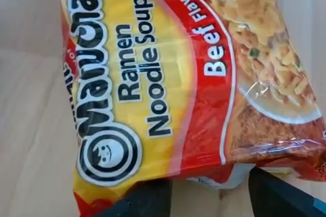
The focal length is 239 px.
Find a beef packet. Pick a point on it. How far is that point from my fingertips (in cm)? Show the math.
Where the fingertips would meet: at (209, 176), depth ≈ 11.0 cm
Beef packet: at (193, 96), depth ≈ 8.9 cm
Forward = object depth − fingertip depth = 8.9 − 11.0 = -2.1 cm
Right of the fingertips ≈ -0.8 cm
Down from the fingertips ≈ -3.3 cm
Total distance = √(forward² + right² + down²) = √((-2.1)² + (-0.8)² + (-3.3)²) = 4.0 cm
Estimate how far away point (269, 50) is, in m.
0.10
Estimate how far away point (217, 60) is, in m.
0.09
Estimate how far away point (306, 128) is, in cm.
9.3
